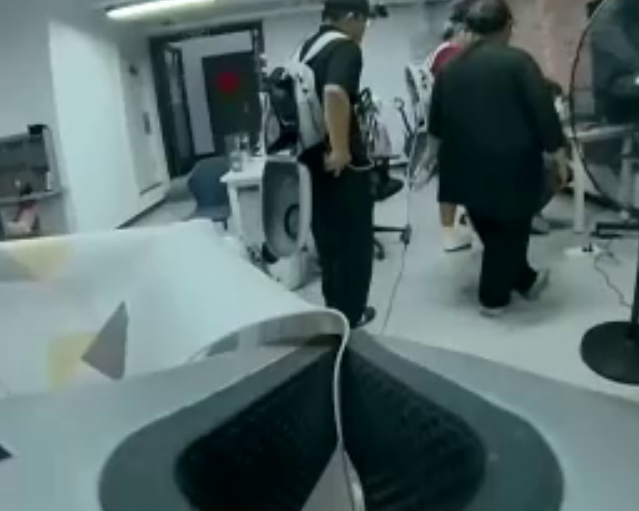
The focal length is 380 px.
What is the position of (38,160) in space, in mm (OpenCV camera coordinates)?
(-2786, -787, 3168)

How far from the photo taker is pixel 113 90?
415.2 cm

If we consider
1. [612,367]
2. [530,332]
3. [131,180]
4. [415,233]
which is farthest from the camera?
[131,180]

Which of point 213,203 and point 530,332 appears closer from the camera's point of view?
point 530,332

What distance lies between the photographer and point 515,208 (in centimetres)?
152.8

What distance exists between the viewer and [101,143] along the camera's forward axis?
3965 mm

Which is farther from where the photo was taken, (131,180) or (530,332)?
(131,180)

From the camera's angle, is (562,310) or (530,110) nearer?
(530,110)

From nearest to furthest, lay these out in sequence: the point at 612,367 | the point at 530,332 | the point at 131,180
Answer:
the point at 612,367
the point at 530,332
the point at 131,180

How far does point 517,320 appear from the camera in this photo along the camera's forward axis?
73.01 inches

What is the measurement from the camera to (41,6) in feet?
8.99

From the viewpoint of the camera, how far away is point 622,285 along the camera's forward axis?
6.056 ft

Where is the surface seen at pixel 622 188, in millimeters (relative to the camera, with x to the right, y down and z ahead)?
(2502, -425, 2551)

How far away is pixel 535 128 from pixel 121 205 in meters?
4.54

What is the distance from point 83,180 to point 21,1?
203.1 centimetres

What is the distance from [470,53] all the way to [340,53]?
2.032 feet

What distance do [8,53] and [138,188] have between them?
7.734 feet

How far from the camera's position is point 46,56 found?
2925 millimetres

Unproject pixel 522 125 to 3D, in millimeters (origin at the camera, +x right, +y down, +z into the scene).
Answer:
(868, -516, 1393)

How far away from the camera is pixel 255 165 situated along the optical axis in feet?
8.89

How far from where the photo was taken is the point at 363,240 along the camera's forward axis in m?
1.76

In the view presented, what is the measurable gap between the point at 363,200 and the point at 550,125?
0.89 m

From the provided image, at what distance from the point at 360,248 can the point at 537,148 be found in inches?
36.22
